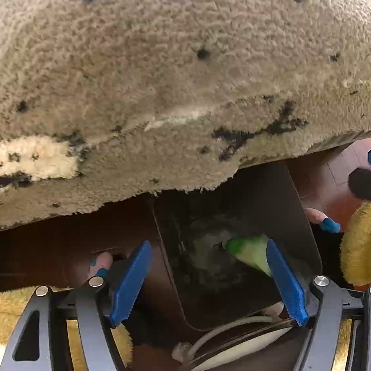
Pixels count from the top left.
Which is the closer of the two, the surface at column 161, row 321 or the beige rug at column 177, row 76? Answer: the beige rug at column 177, row 76
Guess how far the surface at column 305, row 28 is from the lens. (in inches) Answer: 2.9 in
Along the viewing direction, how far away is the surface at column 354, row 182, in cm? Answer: 8.2 cm
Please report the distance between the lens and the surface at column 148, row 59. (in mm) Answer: 83 mm
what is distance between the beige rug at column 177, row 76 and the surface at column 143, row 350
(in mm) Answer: 544 mm
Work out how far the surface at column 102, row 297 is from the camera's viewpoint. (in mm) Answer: 71 mm
